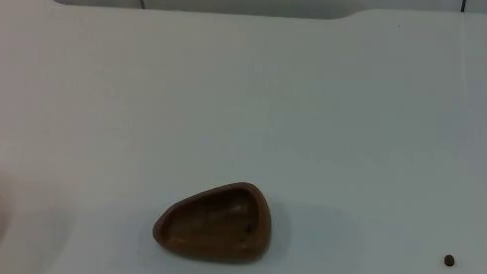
Next: overall length of the cup at [215, 222]. Tell me briefly. Answer: That's around 9.3 cm.
